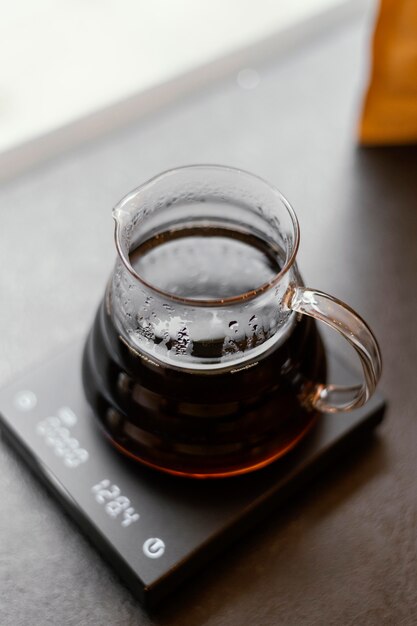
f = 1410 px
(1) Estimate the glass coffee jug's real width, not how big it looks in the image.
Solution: The real-world width of the glass coffee jug is close to 13.0 centimetres.
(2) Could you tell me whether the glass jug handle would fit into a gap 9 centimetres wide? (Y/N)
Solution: Y
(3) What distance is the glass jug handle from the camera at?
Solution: The camera's distance to the glass jug handle comes out to 64.9 centimetres.
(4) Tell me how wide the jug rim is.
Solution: The physical width of the jug rim comes out to 8.3 centimetres.
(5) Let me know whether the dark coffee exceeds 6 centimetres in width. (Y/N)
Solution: Y
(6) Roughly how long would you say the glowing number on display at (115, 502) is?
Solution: Based on the photo, the length of the glowing number on display at (115, 502) is estimated at 2.6 centimetres.
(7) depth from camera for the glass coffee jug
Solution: From where the picture was taken, the glass coffee jug is about 65.8 centimetres away.
